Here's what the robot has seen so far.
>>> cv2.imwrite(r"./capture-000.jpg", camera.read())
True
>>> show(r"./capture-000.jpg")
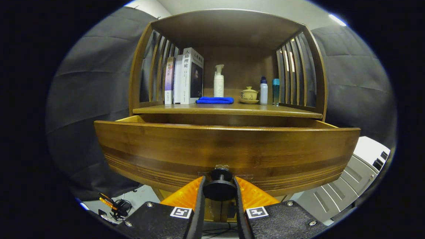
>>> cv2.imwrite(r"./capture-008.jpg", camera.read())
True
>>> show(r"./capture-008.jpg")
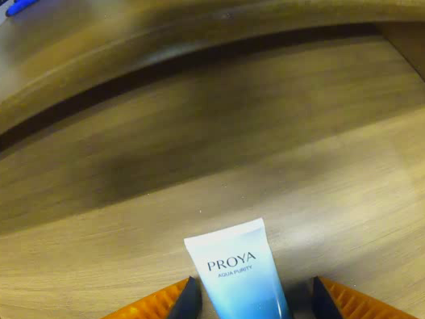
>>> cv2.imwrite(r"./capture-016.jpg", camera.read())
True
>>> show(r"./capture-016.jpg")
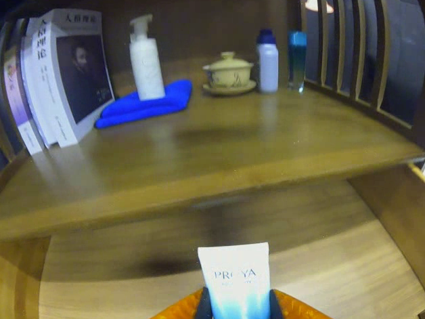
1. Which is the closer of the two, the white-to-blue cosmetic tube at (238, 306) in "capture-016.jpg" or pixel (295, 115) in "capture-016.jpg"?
the white-to-blue cosmetic tube at (238, 306) in "capture-016.jpg"
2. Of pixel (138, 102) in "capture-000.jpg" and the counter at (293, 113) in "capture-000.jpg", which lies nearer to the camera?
Pretty sure it's the counter at (293, 113) in "capture-000.jpg".
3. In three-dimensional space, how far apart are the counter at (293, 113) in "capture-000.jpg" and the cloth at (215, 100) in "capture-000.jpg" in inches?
Somewhere around 11.3 inches.
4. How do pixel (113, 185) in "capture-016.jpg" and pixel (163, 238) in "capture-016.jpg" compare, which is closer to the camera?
The nearer one is pixel (113, 185) in "capture-016.jpg".
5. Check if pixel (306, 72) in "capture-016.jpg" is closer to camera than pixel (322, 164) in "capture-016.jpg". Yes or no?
no
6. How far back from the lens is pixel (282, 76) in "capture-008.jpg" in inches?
Approximately 7.4 inches.
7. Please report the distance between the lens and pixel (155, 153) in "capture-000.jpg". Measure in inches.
5.8 inches.
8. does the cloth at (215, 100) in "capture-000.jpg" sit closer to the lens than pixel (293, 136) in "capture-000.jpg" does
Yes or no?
no
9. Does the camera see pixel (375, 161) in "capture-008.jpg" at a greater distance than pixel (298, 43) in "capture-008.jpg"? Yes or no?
no
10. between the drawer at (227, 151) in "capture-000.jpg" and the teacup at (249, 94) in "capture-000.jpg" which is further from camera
That's the teacup.
